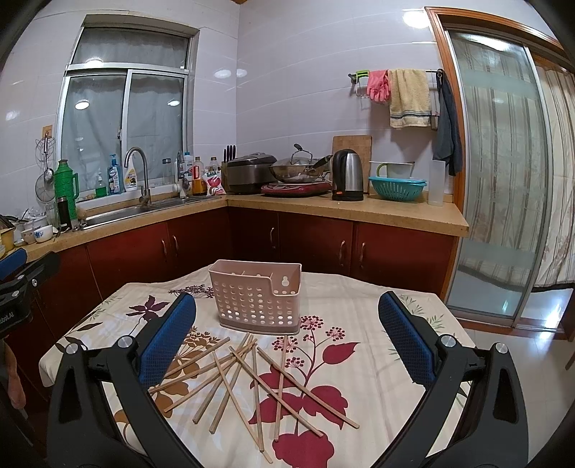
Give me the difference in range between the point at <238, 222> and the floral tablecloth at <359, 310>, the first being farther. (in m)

0.677 m

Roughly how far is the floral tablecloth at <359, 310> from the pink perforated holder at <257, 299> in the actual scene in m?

0.266 m

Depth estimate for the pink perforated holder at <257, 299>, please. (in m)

0.423 m

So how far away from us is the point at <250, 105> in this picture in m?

1.663 m

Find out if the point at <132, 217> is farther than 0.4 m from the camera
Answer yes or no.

Yes

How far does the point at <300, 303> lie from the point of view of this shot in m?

0.562 m

